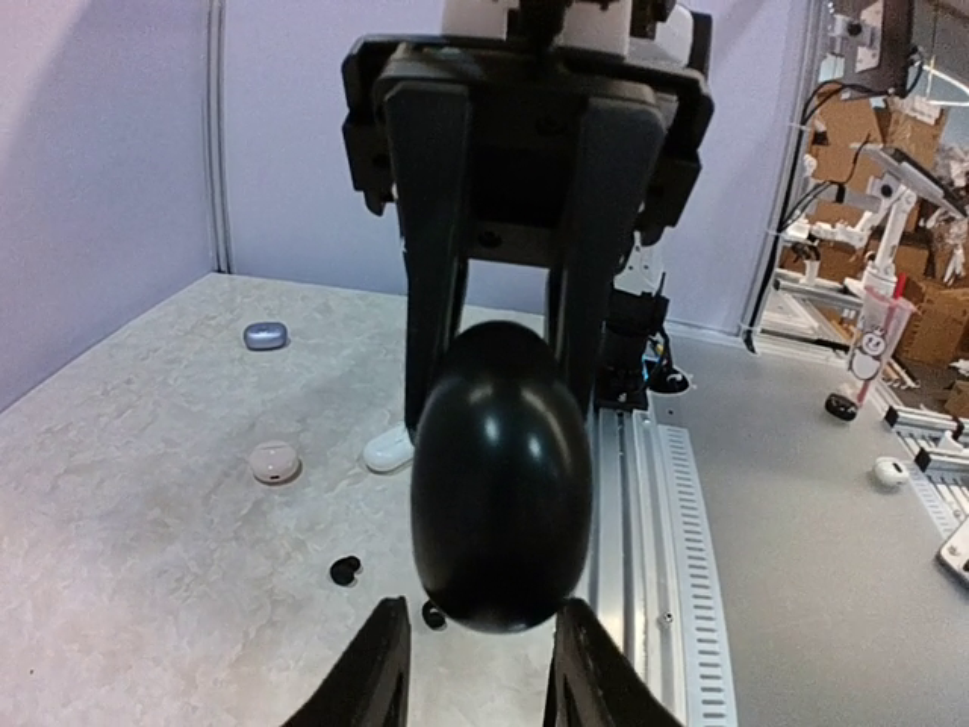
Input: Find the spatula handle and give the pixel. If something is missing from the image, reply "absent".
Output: absent
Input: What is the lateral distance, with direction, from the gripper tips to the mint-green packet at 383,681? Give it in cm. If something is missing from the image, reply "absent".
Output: absent
